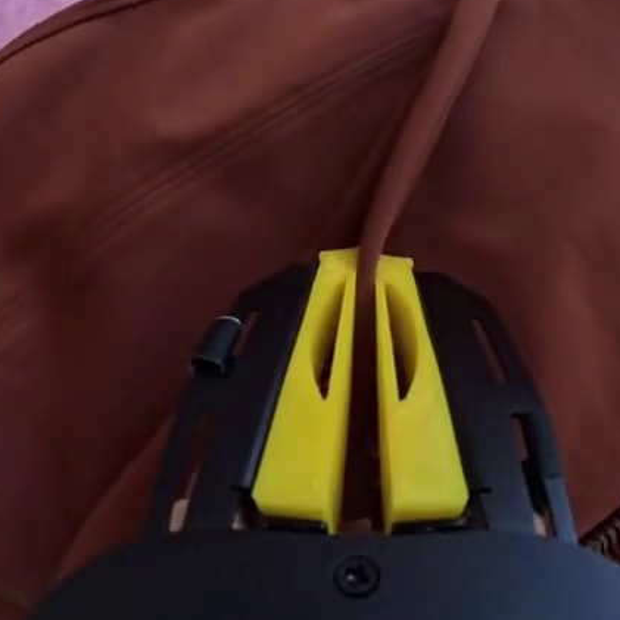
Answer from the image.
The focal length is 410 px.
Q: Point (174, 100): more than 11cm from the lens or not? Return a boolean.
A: True
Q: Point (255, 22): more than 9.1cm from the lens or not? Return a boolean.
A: True
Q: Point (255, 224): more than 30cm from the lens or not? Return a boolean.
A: False
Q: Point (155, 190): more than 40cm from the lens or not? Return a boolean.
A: False
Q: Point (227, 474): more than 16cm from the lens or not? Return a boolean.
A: False
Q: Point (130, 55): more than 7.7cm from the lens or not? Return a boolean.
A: True
